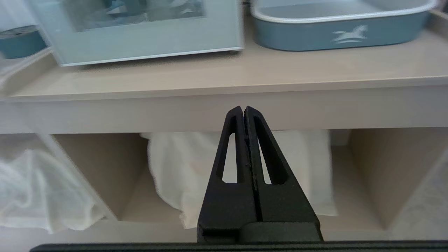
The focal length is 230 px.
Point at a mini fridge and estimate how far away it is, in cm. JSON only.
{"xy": [139, 45], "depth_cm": 44.1}
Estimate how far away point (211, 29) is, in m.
0.420
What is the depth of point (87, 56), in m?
0.456
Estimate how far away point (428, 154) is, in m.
0.492
